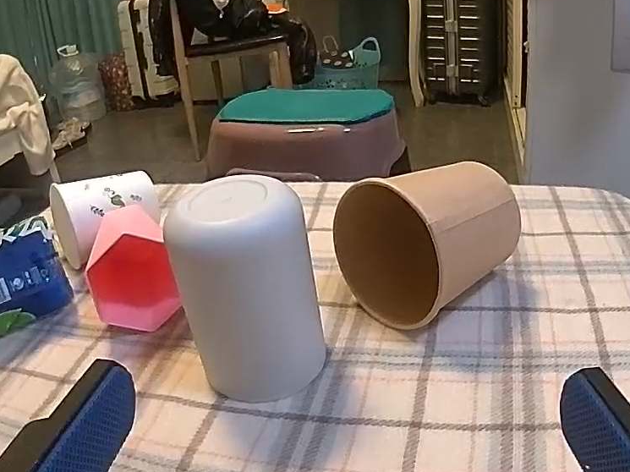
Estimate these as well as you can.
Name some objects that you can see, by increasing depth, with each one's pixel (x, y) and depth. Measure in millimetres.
- white plastic cup: [238, 246], 222 mm
- brown paper cup: [407, 247], 347 mm
- white plastic cup: [78, 209], 360 mm
- purple stool: [323, 134], 797 mm

